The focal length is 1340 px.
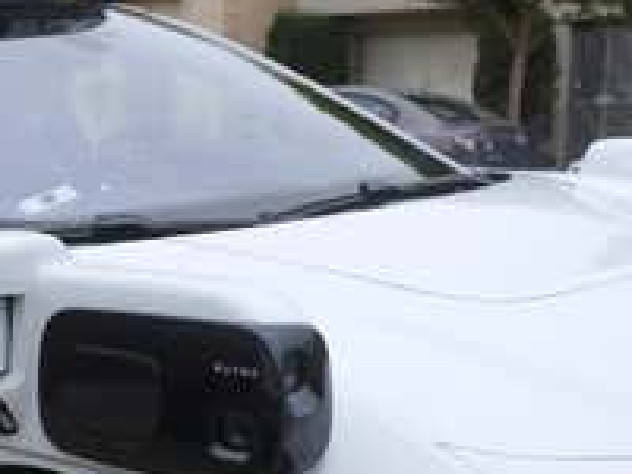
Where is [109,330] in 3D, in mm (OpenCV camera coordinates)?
(-258, 116, 1661)

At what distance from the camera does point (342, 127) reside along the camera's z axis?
314 centimetres

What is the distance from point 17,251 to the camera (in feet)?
5.65

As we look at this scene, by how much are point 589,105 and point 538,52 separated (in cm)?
108

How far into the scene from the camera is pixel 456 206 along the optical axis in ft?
8.70

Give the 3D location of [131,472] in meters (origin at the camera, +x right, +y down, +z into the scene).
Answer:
(-0.24, 0.31, 1.75)

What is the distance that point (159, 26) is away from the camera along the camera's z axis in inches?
130

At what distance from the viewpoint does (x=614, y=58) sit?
66.8 ft

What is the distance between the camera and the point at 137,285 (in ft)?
5.39

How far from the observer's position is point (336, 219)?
244 cm

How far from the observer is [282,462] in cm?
158

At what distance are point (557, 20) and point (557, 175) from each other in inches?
642

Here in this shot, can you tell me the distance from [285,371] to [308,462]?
0.13 metres

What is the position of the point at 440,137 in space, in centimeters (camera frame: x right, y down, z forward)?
(103, -83, 1176)

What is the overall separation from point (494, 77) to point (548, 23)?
2.86m

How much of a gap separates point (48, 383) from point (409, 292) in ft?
1.89

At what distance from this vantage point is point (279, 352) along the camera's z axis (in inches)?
61.4
